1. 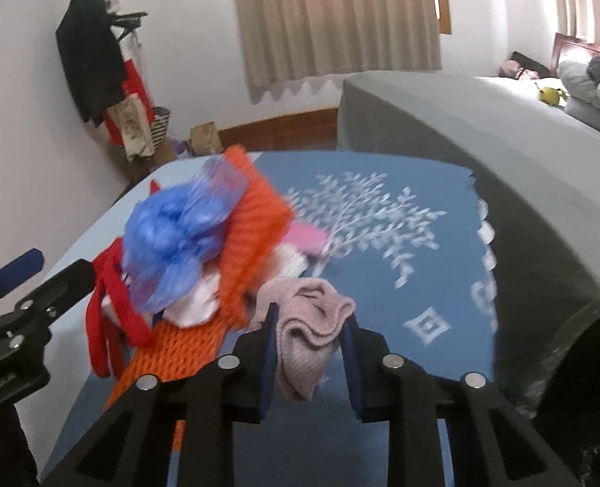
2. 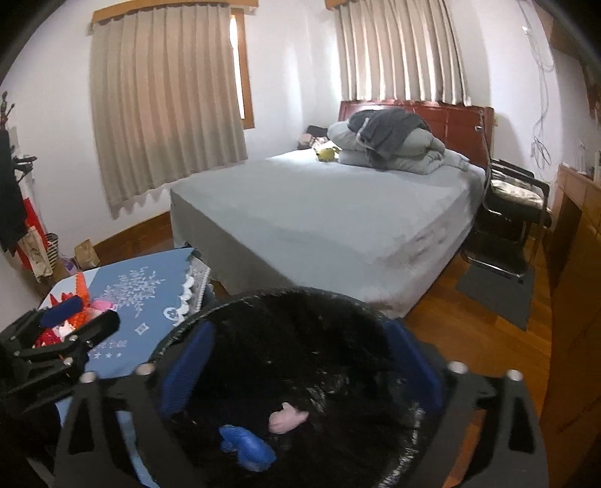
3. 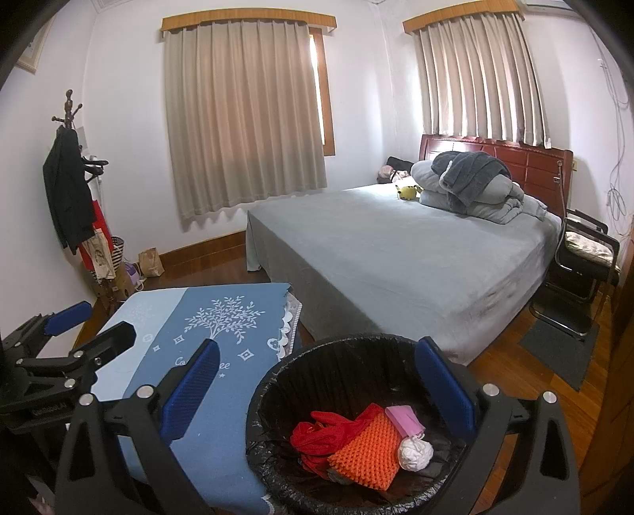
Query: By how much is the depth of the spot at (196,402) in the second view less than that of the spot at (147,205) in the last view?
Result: 1.561 m
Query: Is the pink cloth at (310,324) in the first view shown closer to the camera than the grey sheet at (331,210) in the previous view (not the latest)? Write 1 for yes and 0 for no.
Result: 1
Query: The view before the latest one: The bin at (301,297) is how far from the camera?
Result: about 0.332 m
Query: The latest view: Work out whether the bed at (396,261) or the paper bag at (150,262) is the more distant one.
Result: the paper bag
